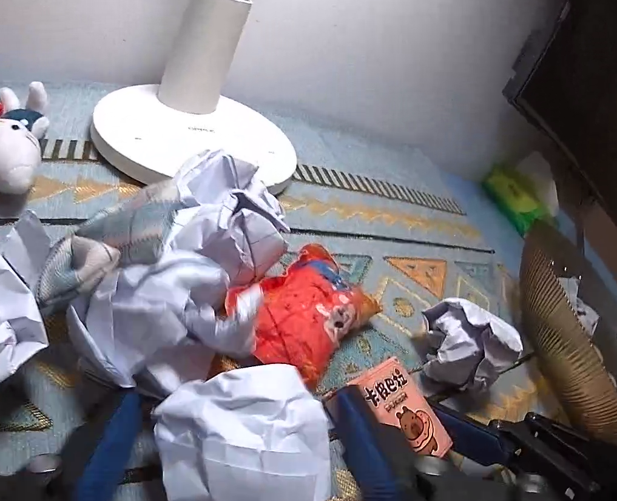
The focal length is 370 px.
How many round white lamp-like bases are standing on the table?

One

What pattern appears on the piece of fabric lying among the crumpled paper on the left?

A plaid or checked pattern

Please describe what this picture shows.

A gripper is positioned over a cloth-covered surface strewn with crumpled white paper, a red package, a small pink box with a cartoon animal, a white stand and part of a plush toy.

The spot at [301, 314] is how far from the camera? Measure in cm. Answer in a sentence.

The spot at [301, 314] appears at a camera distance of 16.0 cm.

